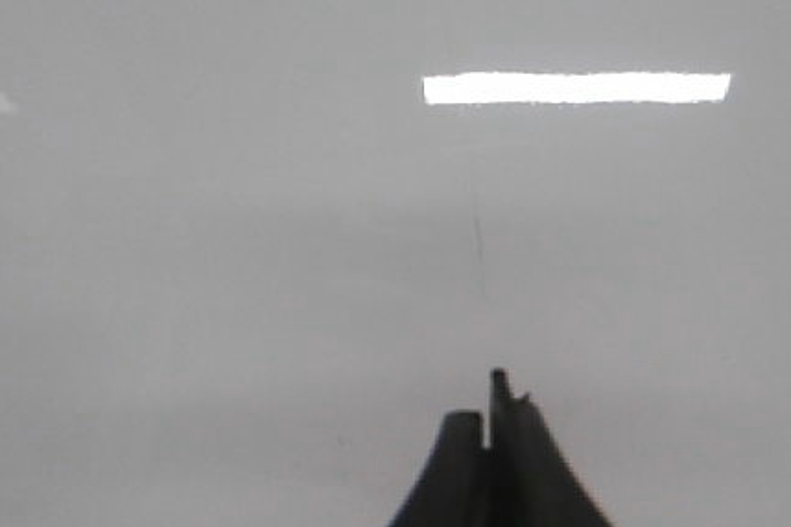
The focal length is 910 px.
Which half of a non-mirrored copy of this photo contains the part of the whiteboard @ (172, 362), right or left? Format: JSON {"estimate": "left"}
If someone looks at a mirrored copy of this photo, which side, left or right, should they search for the whiteboard @ (172, 362)? Format: JSON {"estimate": "right"}
